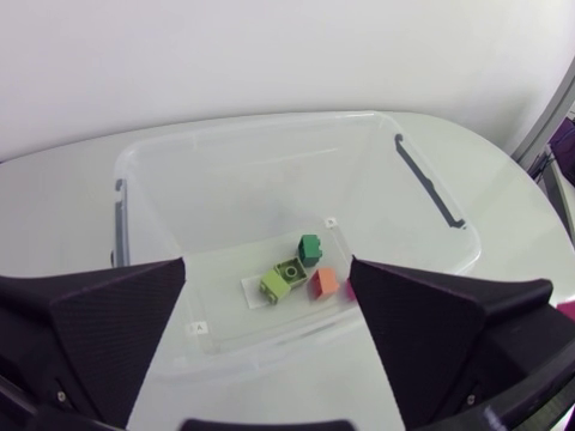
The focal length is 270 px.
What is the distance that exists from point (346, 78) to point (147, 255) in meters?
0.514

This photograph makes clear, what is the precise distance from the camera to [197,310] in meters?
0.301

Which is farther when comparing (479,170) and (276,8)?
(479,170)

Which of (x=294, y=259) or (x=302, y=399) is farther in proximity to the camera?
(x=294, y=259)

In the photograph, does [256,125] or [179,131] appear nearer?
[256,125]

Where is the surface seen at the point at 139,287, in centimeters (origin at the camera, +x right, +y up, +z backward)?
(-4.3, -2.2, -7.0)

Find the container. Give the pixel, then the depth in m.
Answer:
(253,143), 0.240 m

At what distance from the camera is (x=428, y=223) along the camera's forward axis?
254mm

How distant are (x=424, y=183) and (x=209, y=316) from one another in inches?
11.10

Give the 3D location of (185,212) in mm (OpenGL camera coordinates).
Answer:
(-108, 2, -272)

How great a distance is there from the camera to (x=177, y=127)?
0.471 m

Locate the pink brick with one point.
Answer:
[350, 289]

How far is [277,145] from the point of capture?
0.829 feet

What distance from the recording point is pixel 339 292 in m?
0.342

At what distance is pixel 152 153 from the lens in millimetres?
205

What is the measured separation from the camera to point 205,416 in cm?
23.2

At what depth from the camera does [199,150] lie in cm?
22.3

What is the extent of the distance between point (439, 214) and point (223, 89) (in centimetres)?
42.1

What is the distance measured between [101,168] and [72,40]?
23.7 centimetres
